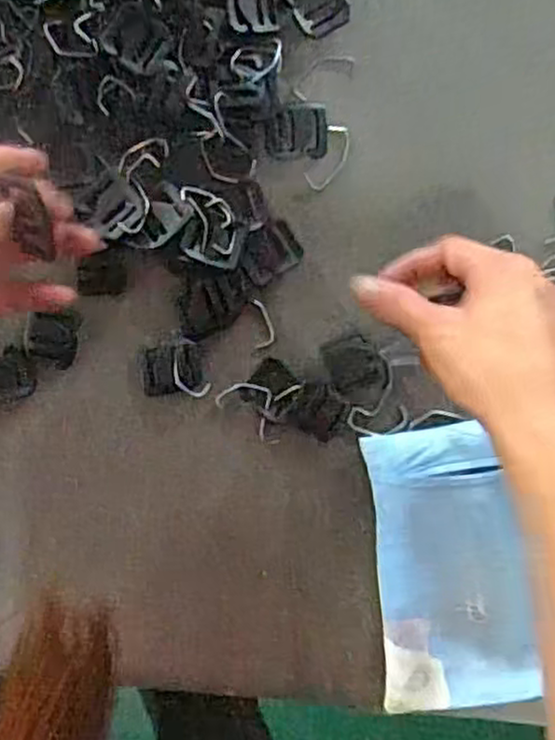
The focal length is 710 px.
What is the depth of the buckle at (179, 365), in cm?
40.8
